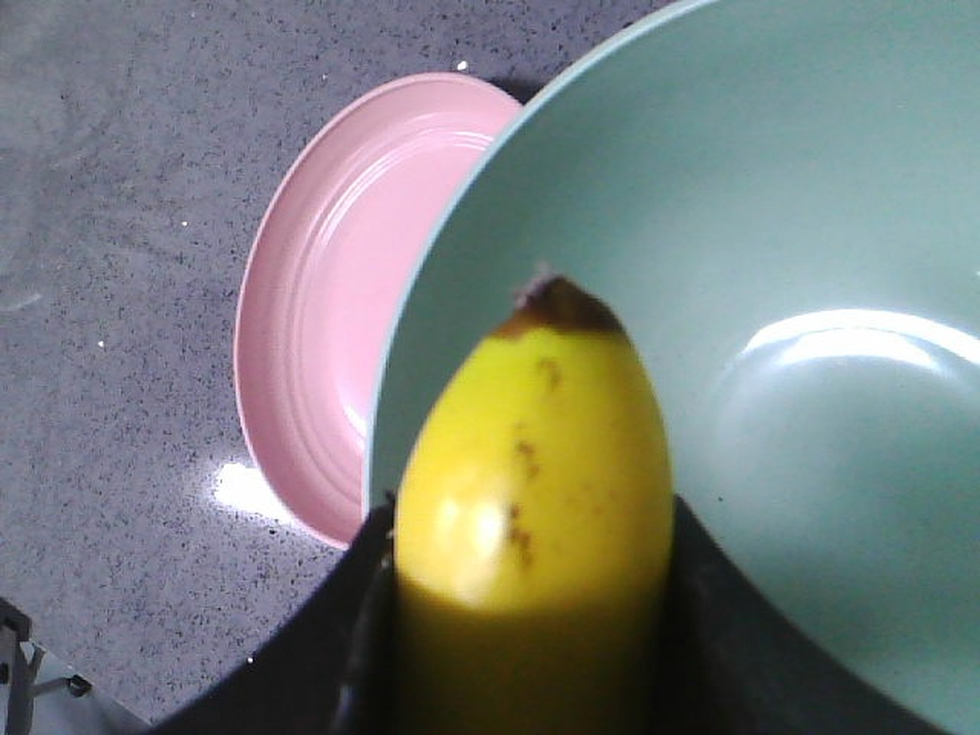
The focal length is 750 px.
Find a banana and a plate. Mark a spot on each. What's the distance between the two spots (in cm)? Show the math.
Banana: pixel (536, 509), depth ≈ 8.2 cm
Plate: pixel (356, 207), depth ≈ 36.6 cm
Gap in the image plane ≈ 11.4 cm
Depth gap = 36.6 − 8.2 = 28.4 cm
Distance = √(gap in the image plane² + depth gap²) = √(11.4² + 28.4²) = 30.6 cm
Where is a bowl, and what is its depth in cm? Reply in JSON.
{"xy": [754, 169], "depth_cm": 19.5}
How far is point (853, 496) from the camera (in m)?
0.209
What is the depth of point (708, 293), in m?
0.224
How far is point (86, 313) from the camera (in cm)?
55.8
